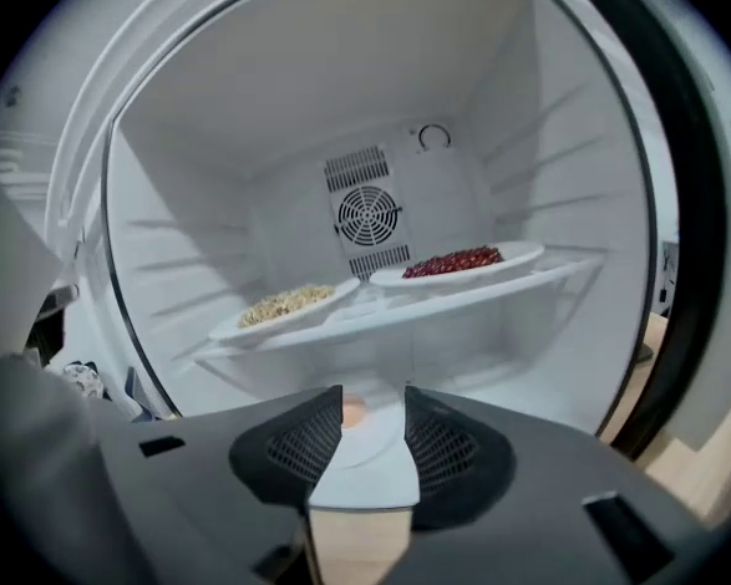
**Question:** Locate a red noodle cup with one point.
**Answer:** There isn't a red noodle cup in this view.

